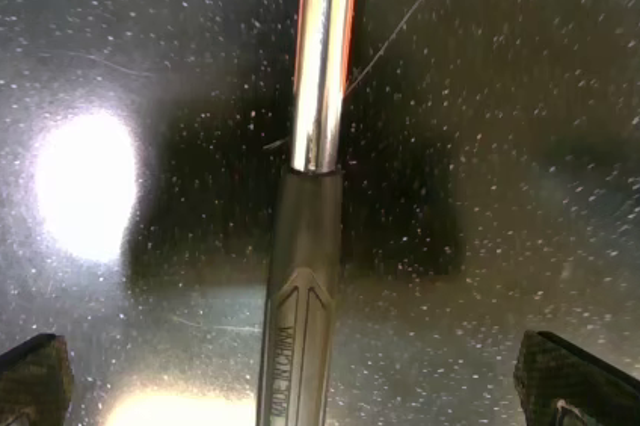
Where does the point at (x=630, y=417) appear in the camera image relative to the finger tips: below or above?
Below.

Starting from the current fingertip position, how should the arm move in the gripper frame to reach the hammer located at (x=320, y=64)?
4 mm to the right, 49 mm up, 25 mm forward.

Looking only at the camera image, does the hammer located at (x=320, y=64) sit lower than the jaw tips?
No.

